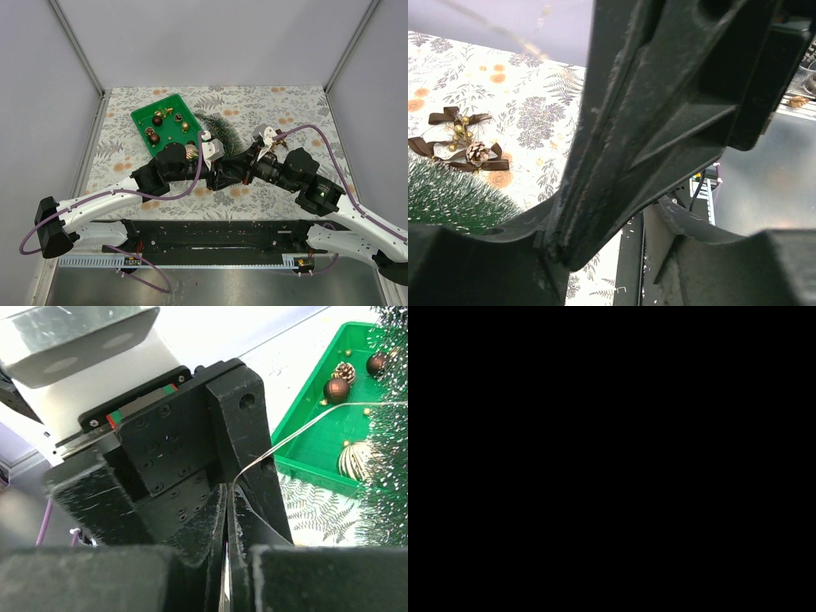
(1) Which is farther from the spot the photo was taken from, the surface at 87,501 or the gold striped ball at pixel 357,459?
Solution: I'd go with the gold striped ball at pixel 357,459.
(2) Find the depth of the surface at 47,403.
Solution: It's about 12.7 centimetres away.
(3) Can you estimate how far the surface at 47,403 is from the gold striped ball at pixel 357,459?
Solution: It's about 41.4 centimetres.
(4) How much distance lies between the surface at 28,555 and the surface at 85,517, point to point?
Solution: Approximately 8.6 centimetres.
